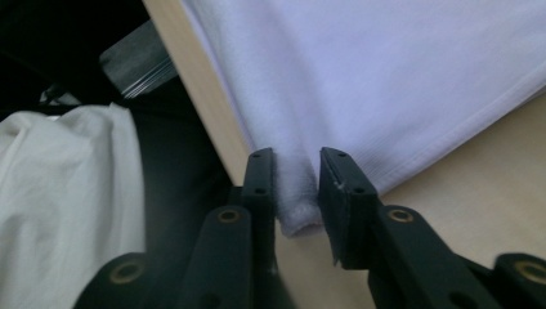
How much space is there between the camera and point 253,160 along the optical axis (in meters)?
0.10

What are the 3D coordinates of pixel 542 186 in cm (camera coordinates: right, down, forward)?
(11.7, 1.3, 12.0)

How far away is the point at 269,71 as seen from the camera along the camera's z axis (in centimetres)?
16.3

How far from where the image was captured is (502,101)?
0.14 metres

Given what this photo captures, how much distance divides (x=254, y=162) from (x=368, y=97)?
9.4cm

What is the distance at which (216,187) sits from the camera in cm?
25.0

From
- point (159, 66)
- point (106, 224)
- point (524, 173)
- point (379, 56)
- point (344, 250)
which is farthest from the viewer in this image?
point (159, 66)

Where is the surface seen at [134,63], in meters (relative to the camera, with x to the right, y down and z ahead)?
(-0.757, -0.506, 1.534)

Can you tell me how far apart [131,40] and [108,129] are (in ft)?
5.42

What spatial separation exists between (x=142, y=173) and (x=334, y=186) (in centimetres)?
21.6

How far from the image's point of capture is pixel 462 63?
0.15m

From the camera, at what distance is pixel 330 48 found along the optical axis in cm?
18.1

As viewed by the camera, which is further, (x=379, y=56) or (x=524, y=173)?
(x=379, y=56)

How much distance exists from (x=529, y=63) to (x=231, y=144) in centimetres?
16.7

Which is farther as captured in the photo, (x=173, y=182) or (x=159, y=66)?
(x=159, y=66)

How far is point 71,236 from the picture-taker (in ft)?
0.70

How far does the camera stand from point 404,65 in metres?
0.16

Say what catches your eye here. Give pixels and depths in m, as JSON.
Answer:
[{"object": "towel", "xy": [399, 70], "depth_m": 0.160}]
